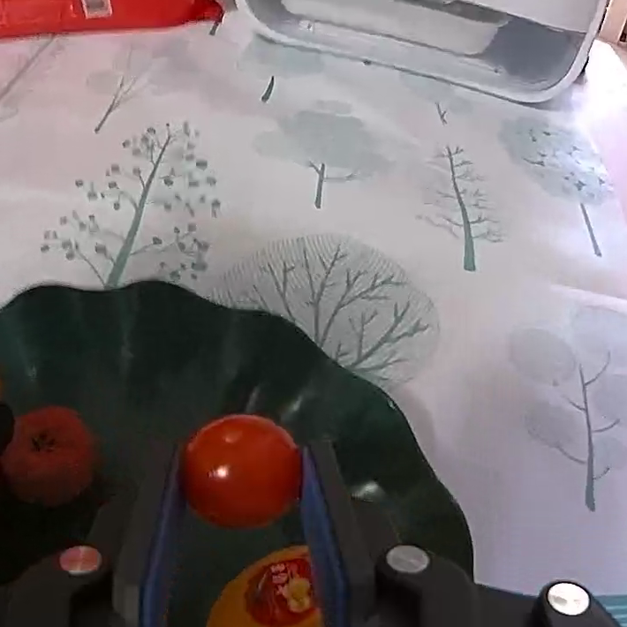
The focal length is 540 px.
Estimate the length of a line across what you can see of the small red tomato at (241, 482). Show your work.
Real size ≈ 2.6 cm
Edge pixels: (241, 414), (241, 528)
Size in the image = 528 - 414 = 114 px
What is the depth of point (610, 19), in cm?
198.1
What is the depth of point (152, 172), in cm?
27.5
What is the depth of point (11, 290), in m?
0.233
